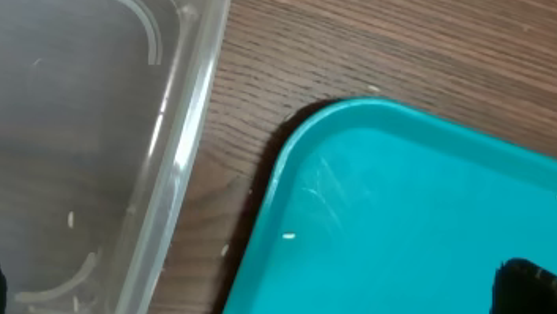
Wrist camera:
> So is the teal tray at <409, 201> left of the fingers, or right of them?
Should be right.
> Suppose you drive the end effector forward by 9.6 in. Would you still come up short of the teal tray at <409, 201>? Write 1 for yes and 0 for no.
0
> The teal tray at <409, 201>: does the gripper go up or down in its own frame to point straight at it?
Move the gripper down.
